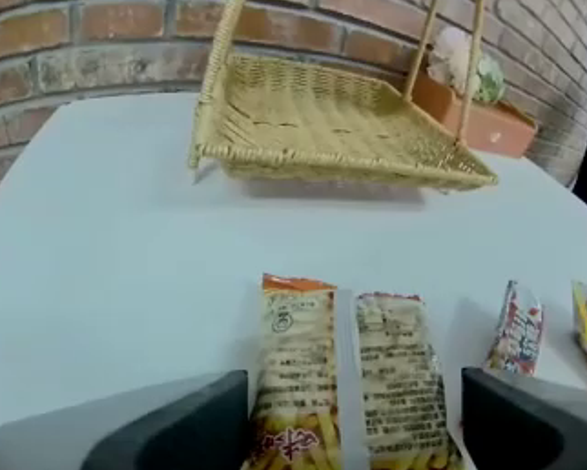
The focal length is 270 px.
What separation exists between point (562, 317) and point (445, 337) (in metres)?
0.125

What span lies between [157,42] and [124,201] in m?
0.256

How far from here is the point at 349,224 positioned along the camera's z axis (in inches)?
7.79

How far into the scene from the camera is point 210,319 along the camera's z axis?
0.436 feet

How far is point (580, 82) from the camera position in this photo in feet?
1.842

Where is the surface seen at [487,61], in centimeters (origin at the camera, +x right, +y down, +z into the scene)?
(30.0, -29.3, 33.3)

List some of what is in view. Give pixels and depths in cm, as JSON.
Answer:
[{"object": "small striped packet", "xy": [516, 328], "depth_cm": 11.2}, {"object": "two-tier wicker basket", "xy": [341, 115], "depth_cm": 31.1}]

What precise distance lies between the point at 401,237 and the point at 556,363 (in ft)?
0.473

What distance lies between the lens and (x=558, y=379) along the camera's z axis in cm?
10.9

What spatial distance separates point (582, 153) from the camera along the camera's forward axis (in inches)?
36.29

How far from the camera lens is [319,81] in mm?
335

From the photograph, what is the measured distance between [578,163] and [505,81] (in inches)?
44.30

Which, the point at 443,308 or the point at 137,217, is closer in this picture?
the point at 443,308

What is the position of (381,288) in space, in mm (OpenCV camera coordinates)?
(52, 33, 157)

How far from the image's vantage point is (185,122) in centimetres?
29.1

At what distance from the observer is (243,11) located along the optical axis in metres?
0.312

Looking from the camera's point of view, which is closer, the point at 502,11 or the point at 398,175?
the point at 398,175

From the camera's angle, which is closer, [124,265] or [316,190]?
[124,265]
